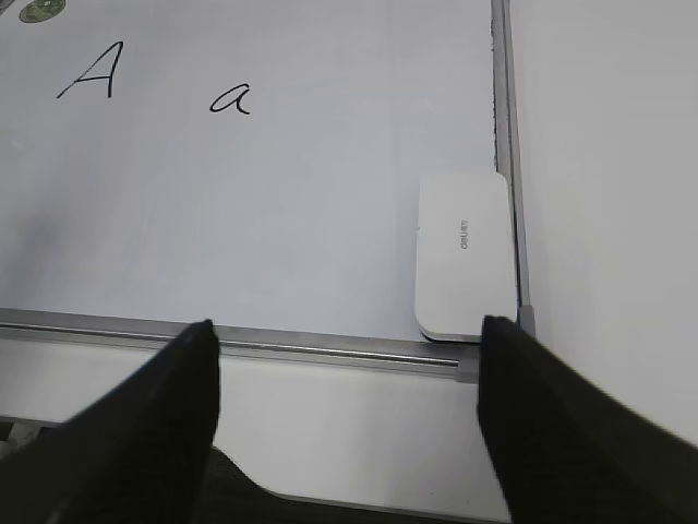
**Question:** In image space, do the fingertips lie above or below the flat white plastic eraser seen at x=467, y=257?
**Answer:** In the photo, the fingertips are below the flat white plastic eraser seen at x=467, y=257.

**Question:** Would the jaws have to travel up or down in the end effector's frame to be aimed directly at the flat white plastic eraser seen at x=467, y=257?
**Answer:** The gripper should go down.

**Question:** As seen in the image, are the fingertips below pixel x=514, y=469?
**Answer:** No.

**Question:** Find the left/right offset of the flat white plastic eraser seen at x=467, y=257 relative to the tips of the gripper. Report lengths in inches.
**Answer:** Should be 3.2 inches right.

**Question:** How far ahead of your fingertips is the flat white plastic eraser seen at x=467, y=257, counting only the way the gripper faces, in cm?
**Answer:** Around 21.0 centimetres forward.

